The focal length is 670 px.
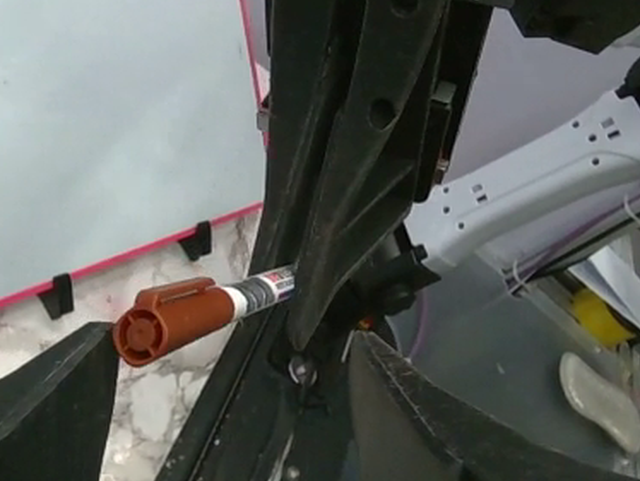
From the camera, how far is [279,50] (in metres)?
0.211

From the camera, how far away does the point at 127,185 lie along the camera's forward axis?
535 mm

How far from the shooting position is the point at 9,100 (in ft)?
1.485

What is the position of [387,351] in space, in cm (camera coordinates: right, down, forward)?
(1.3, 2.1, 12.8)

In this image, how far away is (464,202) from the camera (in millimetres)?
573

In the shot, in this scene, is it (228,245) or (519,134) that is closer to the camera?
(228,245)

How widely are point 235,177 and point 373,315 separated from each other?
0.187 meters

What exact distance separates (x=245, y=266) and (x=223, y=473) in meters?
0.207

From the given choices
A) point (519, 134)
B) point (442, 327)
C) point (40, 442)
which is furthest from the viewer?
point (519, 134)

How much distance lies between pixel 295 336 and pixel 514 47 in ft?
2.138

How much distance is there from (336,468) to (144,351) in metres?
0.505

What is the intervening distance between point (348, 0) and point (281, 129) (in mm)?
43

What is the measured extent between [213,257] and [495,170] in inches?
10.41

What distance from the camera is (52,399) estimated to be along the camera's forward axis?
9.8 cm

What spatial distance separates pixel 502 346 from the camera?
853 millimetres

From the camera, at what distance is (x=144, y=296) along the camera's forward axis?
132 millimetres

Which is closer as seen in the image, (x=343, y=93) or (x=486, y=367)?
(x=343, y=93)

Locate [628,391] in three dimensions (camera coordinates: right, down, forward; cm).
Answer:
(44.1, 21.7, 99.6)

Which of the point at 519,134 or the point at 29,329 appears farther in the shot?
the point at 519,134

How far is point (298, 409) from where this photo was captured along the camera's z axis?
604 millimetres

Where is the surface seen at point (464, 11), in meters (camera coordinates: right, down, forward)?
(0.045, -0.072, 0.218)

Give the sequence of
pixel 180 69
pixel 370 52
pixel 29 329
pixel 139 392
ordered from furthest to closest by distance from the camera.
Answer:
pixel 180 69
pixel 139 392
pixel 29 329
pixel 370 52

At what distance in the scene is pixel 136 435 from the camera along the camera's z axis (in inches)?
19.55
